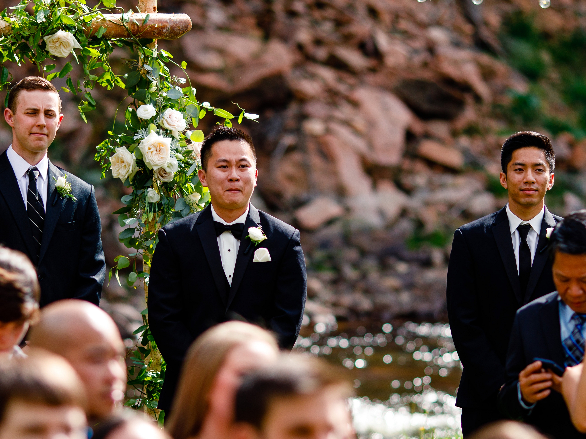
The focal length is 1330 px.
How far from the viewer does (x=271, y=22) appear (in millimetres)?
32028

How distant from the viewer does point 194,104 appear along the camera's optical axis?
8.73 m

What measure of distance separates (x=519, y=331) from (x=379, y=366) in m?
14.4

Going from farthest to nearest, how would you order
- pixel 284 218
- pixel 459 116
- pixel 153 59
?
1. pixel 459 116
2. pixel 284 218
3. pixel 153 59

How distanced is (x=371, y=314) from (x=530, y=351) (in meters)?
19.4

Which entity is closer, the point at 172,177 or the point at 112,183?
the point at 172,177

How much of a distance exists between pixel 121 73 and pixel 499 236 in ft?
74.6

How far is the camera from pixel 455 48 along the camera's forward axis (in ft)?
115

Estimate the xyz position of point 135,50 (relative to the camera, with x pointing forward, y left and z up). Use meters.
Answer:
(8.47, 1.00, 1.08)

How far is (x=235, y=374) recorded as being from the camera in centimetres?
355

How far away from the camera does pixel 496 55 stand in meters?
37.6

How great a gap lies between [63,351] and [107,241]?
19470 mm

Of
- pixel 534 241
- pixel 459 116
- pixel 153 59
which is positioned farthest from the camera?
pixel 459 116

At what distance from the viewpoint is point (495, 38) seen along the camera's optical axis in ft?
125

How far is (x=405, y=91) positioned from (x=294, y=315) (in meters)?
25.7

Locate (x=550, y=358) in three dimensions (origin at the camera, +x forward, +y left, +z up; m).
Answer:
(4.91, -0.95, -0.51)

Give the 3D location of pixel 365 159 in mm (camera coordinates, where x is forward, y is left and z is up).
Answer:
(29425, -1599, 1317)

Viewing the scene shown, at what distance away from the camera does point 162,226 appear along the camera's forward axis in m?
8.08

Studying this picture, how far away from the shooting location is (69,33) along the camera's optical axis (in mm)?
7838

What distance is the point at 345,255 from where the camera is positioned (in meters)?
26.4

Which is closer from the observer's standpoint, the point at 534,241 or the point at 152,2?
the point at 534,241

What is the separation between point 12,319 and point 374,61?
28.9 meters

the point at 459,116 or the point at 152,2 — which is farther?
the point at 459,116
